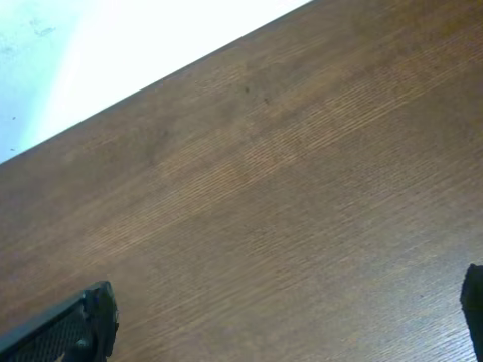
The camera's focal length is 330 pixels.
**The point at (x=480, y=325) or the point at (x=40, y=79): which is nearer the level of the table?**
The point at (x=40, y=79).

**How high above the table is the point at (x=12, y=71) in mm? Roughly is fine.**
31 mm.

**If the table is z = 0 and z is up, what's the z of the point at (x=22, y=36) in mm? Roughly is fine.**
47 mm.

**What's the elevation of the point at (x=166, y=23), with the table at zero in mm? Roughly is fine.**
25 mm.

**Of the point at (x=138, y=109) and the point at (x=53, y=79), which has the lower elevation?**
The point at (x=138, y=109).

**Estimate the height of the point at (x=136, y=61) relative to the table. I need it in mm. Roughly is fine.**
16 mm.

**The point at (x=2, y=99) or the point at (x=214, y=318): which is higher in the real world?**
The point at (x=2, y=99).

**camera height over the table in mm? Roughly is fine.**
319 mm.

